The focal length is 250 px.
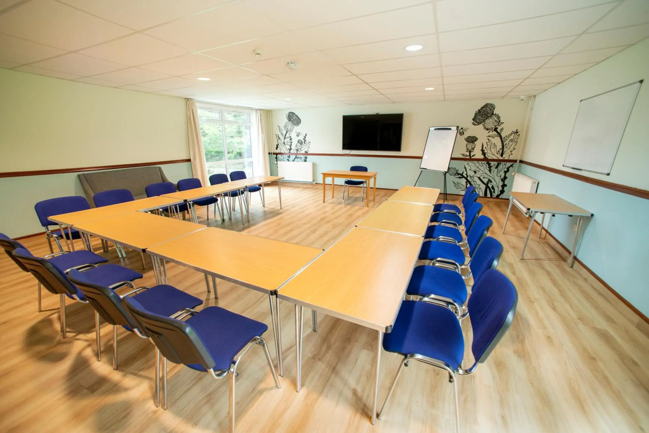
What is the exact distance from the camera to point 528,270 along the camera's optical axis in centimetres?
292

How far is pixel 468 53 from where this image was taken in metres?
2.79

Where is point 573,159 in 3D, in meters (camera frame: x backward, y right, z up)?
(-3.43, 3.41, 0.77)

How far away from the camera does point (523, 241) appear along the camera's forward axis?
12.3 ft

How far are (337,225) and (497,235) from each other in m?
2.58

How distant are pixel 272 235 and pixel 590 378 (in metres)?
3.52

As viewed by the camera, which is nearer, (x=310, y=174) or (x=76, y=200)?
(x=76, y=200)

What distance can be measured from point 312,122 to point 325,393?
751 centimetres

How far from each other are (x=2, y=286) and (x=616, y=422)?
5.06 metres

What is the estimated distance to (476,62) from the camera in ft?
10.2

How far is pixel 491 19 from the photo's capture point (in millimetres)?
2025

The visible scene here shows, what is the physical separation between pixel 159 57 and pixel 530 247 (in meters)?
5.39

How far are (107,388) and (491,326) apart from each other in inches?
86.6

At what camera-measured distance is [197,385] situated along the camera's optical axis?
1.58 meters

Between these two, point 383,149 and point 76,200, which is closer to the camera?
point 76,200

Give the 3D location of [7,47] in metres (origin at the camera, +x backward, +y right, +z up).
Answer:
(-2.60, -3.30, 1.76)

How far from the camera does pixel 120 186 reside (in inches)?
186

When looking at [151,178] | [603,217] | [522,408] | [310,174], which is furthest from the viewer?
[310,174]

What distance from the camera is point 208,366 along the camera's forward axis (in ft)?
3.49

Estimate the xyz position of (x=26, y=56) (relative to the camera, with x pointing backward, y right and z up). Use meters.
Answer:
(-2.87, -3.41, 1.84)

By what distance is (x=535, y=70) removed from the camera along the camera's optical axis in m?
3.44

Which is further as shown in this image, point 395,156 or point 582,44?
point 395,156

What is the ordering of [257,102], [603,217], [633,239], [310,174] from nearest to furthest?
[633,239]
[603,217]
[257,102]
[310,174]
